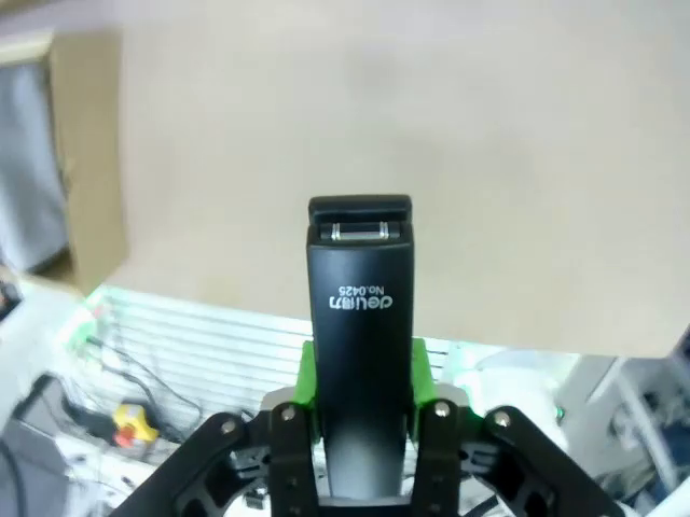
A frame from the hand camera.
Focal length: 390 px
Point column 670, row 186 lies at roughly 11.5 in from the camera.
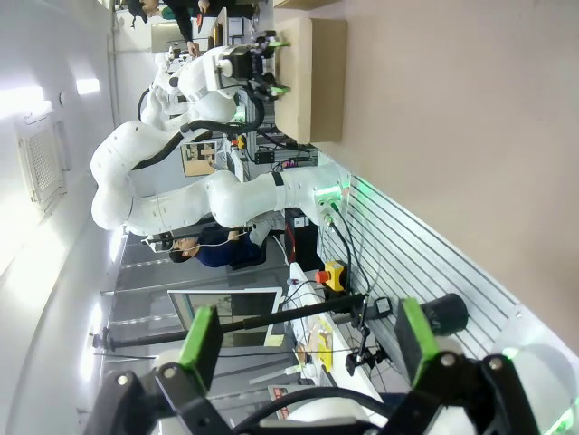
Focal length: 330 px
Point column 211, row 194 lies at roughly 34.4 in from the camera.
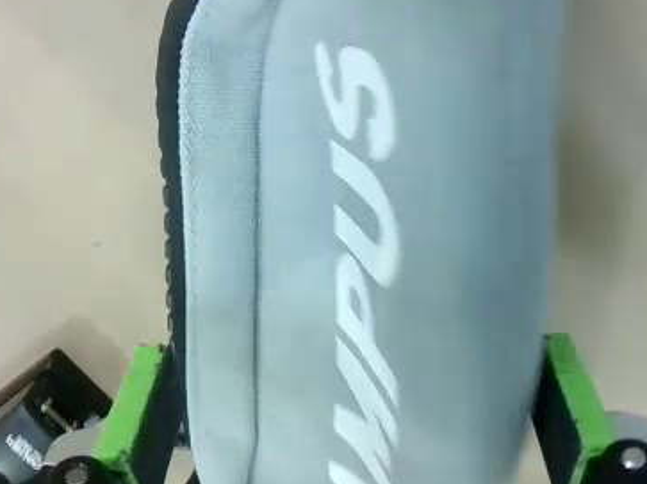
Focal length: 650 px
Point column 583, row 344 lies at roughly 8.0 in from the camera.
